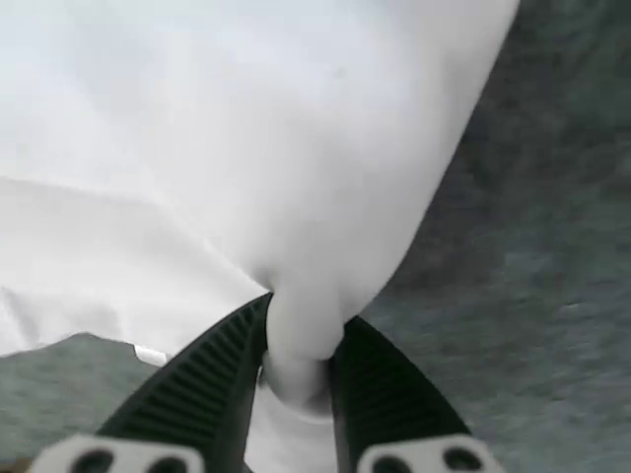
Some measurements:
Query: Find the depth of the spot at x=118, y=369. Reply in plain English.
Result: It's about 20 cm away.
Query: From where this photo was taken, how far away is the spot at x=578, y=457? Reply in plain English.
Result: Around 21 cm.
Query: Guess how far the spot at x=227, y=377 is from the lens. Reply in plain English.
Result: About 10 cm from the camera.
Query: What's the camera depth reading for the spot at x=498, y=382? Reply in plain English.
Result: Somewhere near 19 cm.
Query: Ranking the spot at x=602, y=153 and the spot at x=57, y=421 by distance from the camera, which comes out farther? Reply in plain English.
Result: That's the spot at x=57, y=421.
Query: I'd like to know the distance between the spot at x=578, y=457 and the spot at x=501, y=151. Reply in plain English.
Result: ~16 cm
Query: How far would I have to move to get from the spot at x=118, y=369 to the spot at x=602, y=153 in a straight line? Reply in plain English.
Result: Straight line: 21 cm.
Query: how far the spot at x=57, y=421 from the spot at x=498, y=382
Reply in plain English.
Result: About 21 cm.
